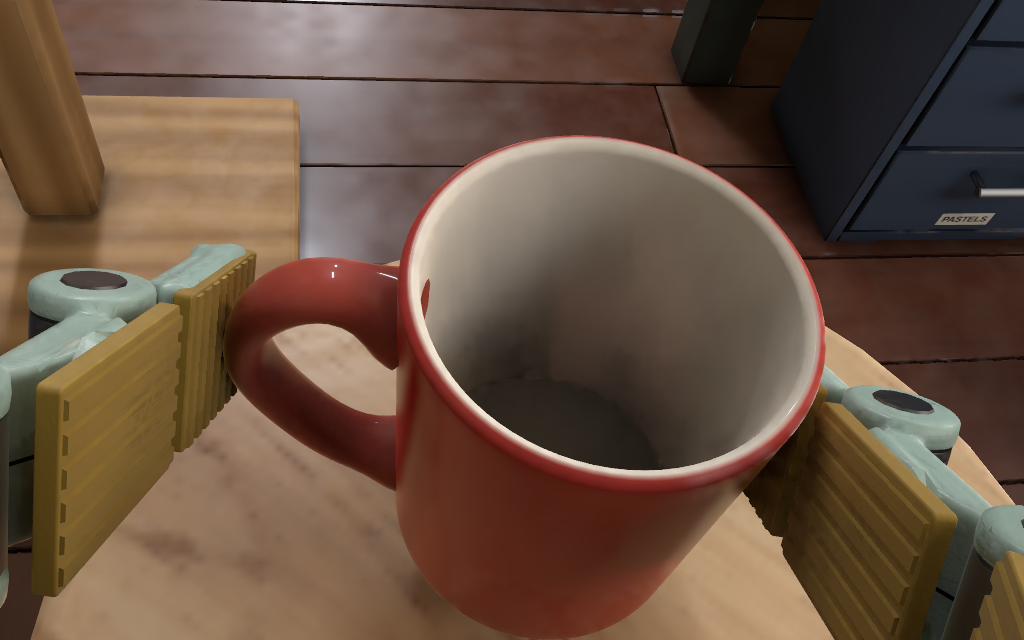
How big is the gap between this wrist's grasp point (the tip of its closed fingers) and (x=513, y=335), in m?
0.044

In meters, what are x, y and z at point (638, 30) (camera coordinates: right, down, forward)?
(0.153, -0.350, 1.121)

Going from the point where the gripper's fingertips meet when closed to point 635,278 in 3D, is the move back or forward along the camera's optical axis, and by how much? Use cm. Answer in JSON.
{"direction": "forward", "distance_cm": 2.1}

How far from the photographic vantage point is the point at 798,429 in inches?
7.05

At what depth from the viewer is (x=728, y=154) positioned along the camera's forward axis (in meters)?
1.018

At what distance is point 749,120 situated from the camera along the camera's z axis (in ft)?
3.460

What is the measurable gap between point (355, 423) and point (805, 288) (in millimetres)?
110

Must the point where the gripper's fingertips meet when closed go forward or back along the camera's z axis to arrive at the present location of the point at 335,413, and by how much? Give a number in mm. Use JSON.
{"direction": "forward", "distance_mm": 22}

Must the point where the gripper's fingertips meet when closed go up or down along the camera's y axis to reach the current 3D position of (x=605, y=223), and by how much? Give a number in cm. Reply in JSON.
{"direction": "up", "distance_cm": 3.5}

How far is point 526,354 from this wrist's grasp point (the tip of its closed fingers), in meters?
0.053

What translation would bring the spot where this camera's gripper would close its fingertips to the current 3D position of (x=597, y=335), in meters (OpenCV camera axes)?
(0.026, -0.009, 0.042)

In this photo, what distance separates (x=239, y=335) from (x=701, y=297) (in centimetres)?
10.1

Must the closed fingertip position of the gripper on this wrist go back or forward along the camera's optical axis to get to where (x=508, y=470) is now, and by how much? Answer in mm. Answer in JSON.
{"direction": "back", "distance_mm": 46}

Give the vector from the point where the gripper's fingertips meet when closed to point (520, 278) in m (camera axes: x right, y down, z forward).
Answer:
(0.006, -0.023, 0.023)

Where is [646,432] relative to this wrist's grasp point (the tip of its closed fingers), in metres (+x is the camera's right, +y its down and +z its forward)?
(0.041, 0.018, 0.055)

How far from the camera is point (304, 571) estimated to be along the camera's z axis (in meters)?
0.247

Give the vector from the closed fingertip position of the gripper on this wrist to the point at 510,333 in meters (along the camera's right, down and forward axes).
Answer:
(0.003, -0.010, 0.041)

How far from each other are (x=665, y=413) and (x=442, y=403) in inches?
4.02

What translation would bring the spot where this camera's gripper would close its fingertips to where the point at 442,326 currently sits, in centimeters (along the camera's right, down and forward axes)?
(-1.2, -1.2, 1.4)

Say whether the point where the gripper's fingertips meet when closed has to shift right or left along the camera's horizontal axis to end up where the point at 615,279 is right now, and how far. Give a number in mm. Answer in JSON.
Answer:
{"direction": "right", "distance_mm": 29}
